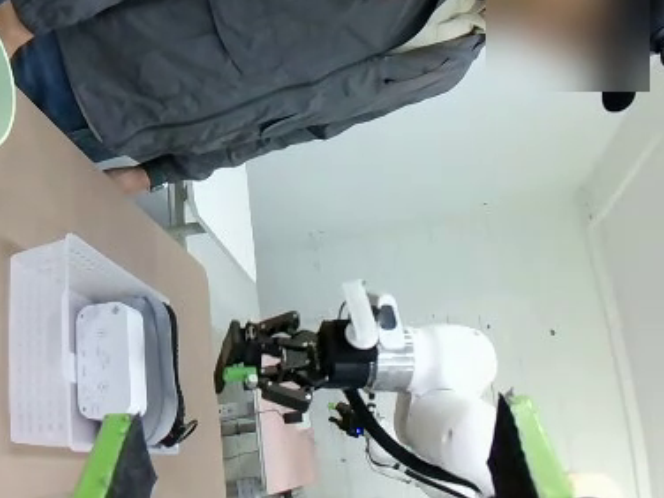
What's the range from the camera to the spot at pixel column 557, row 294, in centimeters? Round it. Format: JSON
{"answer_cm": 380}

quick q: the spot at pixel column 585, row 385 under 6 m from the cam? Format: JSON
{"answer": true}

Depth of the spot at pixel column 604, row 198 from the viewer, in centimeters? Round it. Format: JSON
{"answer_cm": 373}

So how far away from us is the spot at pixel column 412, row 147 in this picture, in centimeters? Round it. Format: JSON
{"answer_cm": 349}

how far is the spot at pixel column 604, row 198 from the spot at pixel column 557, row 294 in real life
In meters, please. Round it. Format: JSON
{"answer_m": 0.66}

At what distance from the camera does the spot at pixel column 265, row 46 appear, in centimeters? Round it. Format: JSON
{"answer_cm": 76}

